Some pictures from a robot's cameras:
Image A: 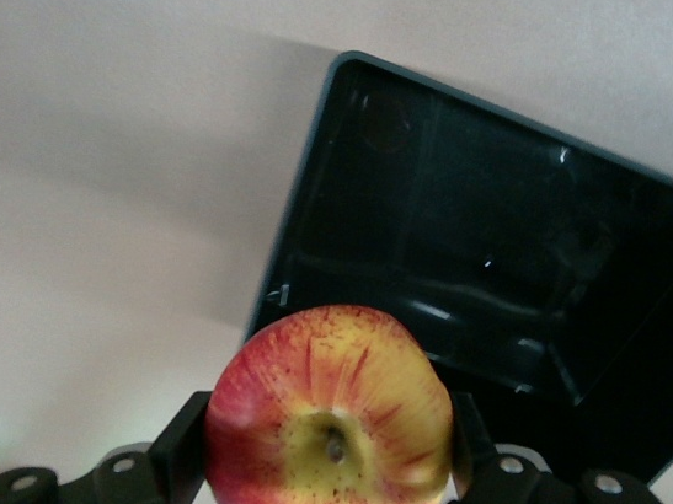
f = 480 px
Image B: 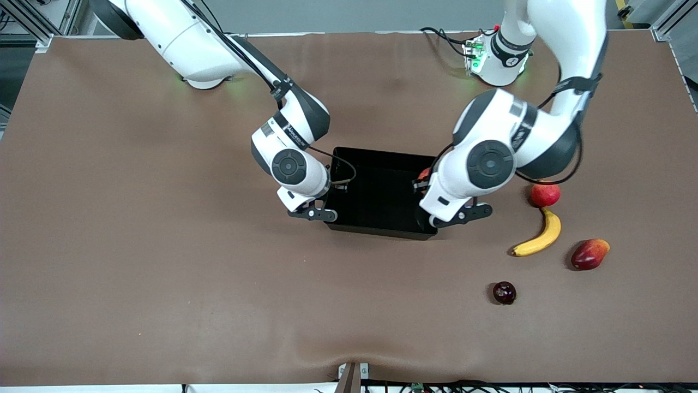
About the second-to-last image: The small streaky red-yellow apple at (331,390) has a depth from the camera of 12.4 cm.
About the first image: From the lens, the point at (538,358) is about 42.0 cm away.
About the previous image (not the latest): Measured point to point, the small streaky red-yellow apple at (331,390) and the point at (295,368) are 1.1 cm apart.
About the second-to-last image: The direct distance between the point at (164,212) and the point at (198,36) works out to 14.2 cm.
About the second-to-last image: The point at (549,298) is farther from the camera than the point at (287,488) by 26.8 cm.
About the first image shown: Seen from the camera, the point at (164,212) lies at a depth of 40.1 cm.
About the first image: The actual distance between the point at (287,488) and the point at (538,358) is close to 35.5 cm.
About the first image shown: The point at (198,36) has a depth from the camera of 33.6 cm.
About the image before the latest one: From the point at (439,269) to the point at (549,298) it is 9.6 cm.
